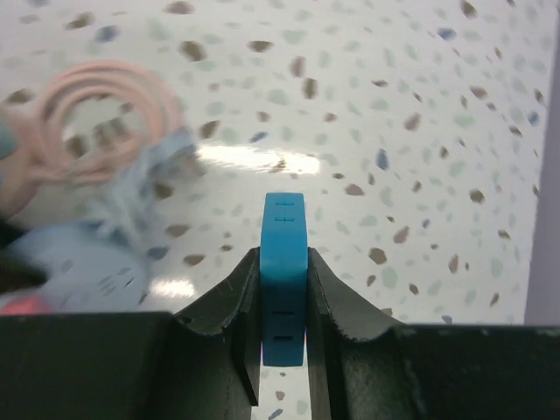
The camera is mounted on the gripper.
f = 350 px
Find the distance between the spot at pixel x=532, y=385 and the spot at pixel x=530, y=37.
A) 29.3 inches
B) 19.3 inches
B
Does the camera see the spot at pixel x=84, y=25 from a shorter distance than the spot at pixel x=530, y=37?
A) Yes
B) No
A
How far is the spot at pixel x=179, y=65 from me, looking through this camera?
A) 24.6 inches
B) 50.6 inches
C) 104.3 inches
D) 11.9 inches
D
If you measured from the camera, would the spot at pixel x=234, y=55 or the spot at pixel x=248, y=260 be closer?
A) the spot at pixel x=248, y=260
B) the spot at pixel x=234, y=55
A
